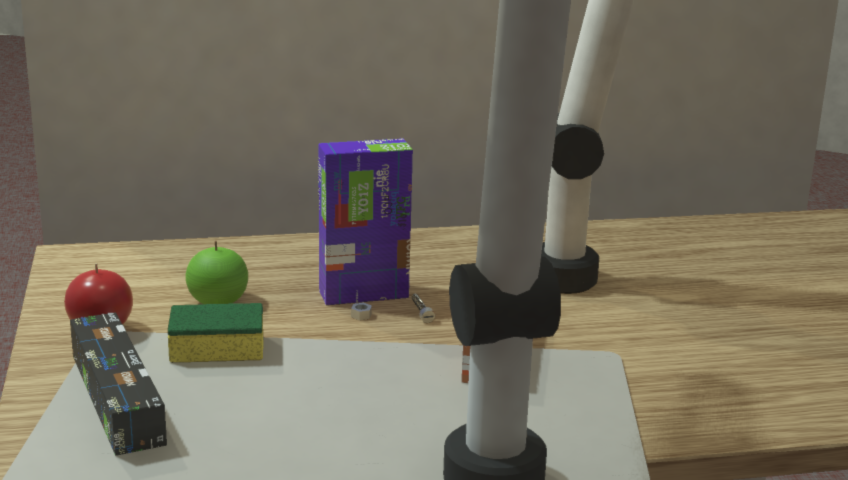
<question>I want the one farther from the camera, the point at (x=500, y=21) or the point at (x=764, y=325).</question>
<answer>the point at (x=764, y=325)</answer>
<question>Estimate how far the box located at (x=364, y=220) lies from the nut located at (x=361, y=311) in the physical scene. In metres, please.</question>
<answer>0.09 metres</answer>
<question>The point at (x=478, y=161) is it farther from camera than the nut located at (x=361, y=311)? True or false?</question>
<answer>true</answer>
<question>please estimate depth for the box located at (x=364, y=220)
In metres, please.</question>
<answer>1.29 metres</answer>
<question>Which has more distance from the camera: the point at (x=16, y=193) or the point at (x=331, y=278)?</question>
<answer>the point at (x=16, y=193)</answer>
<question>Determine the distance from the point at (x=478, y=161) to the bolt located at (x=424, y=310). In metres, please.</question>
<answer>0.45 metres</answer>
